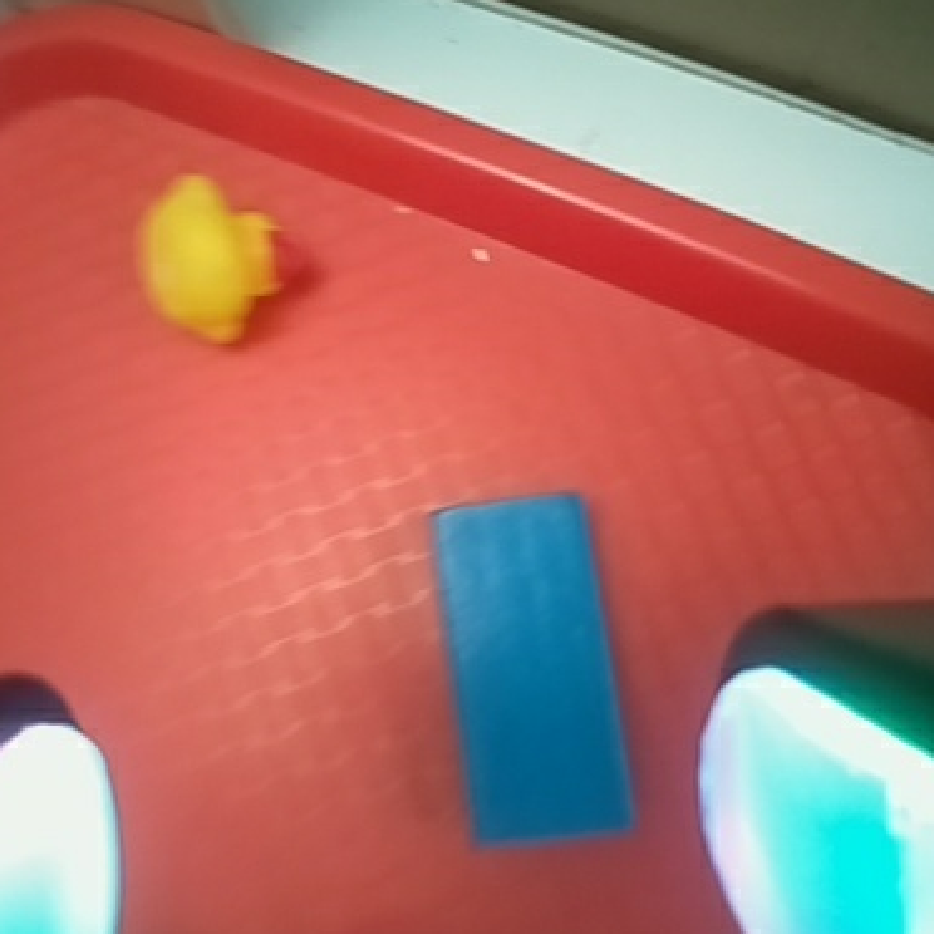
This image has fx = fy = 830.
[request] Please work out how wide the block is. [millimeters]
[reply] About 30 mm.
[request] Guess how far the block is from the lens. [millimeters]
[reply] About 152 mm.
[request] What's the physical length of the block (millimeters)?
[reply] About 62 mm.
